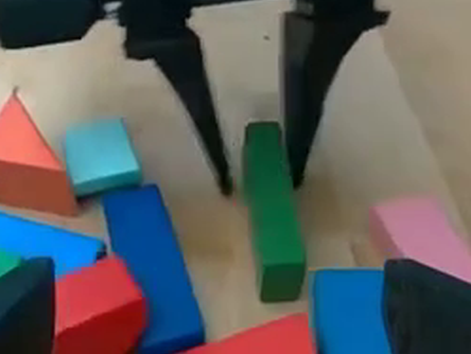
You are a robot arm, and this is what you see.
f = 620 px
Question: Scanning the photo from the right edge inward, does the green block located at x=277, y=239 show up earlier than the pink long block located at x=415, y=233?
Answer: no

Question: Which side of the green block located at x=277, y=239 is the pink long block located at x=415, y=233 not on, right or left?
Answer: left

